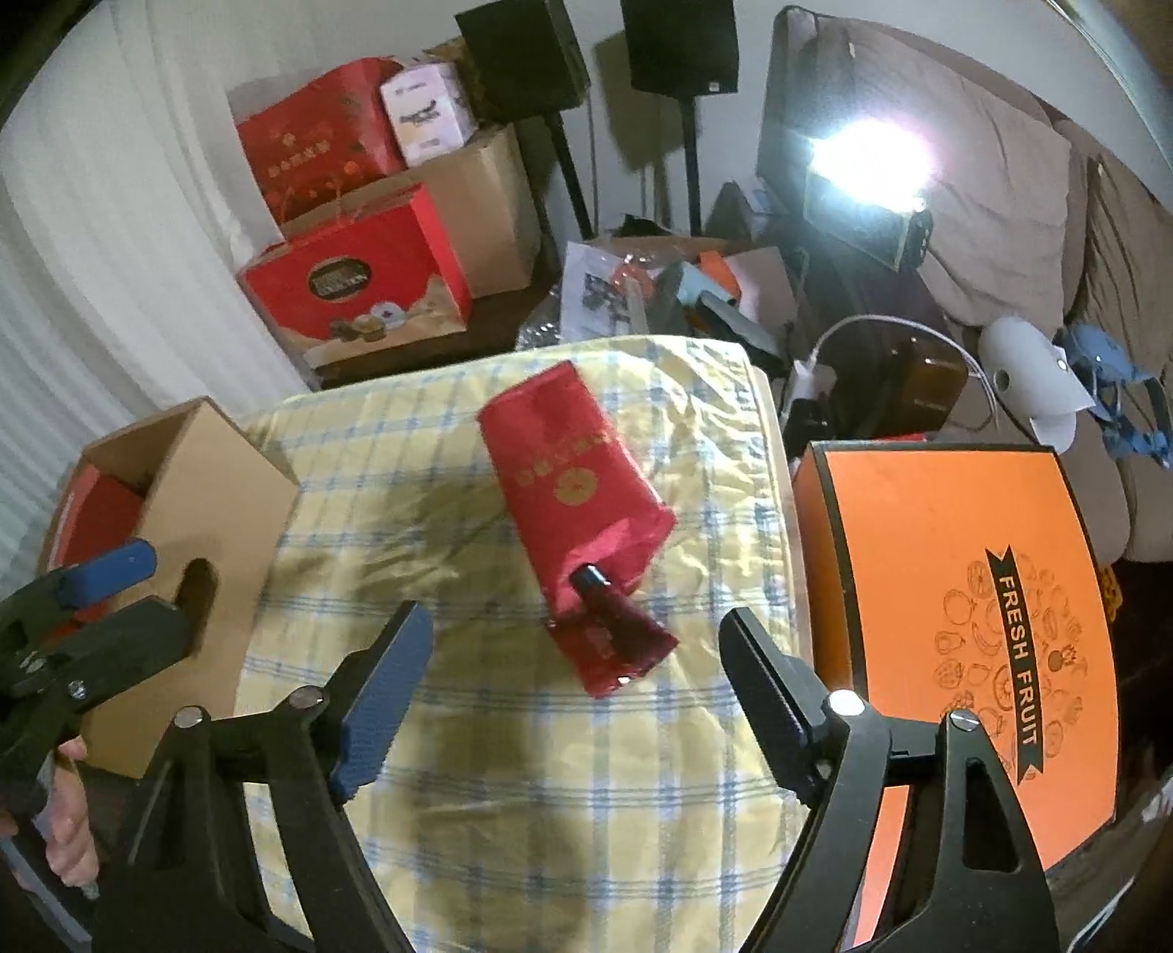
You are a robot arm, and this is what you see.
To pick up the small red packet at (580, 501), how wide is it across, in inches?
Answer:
2.9 in
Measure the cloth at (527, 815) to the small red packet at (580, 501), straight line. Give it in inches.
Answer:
6.4 in
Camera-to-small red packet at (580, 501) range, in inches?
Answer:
9.4 in
